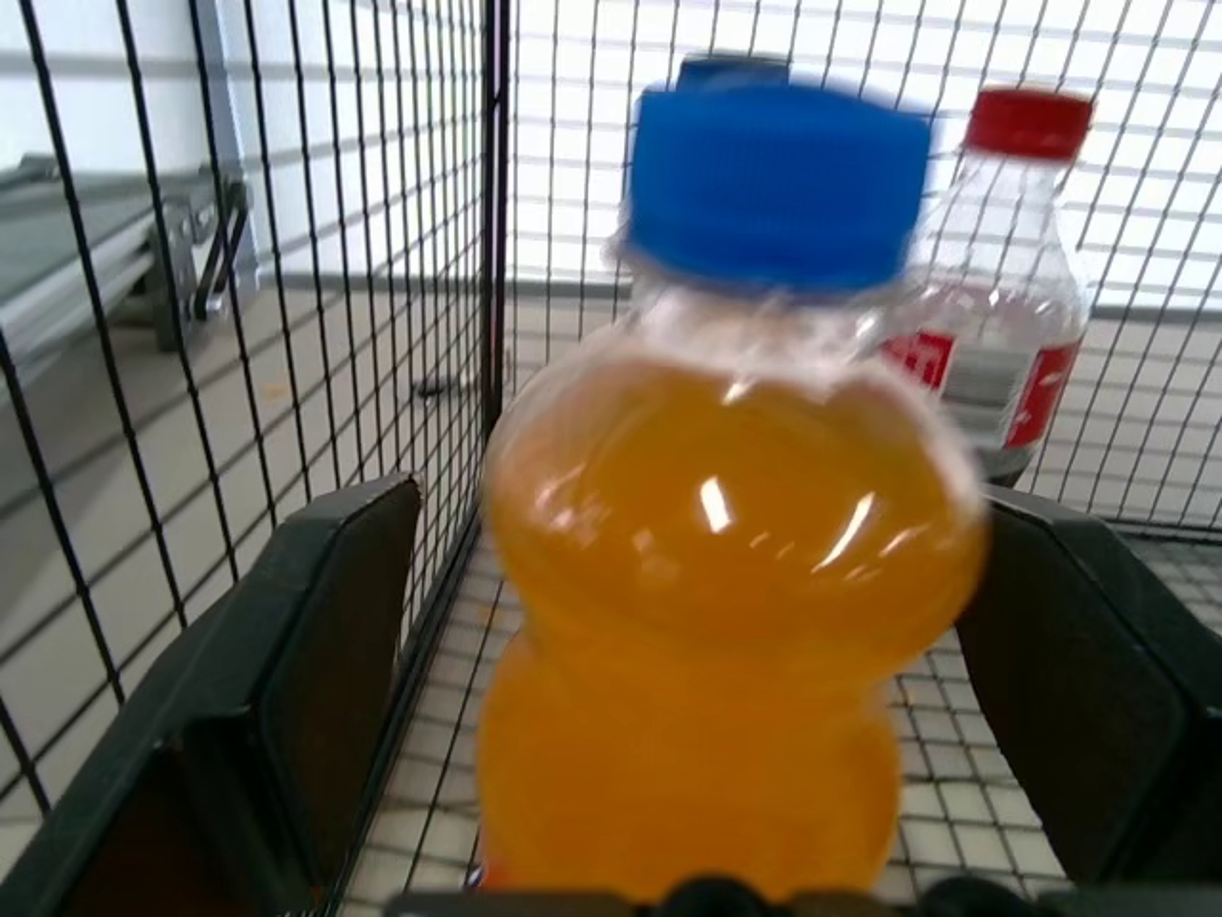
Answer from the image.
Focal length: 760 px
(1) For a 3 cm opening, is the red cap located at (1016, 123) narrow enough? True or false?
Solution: true
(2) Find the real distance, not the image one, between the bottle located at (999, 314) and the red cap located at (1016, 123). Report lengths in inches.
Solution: ~2.0 in
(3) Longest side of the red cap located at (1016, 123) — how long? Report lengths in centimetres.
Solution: ~2.9 cm
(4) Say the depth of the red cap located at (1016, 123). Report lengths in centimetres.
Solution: ~19.8 cm
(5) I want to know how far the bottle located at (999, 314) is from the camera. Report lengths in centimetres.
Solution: ~20.6 cm
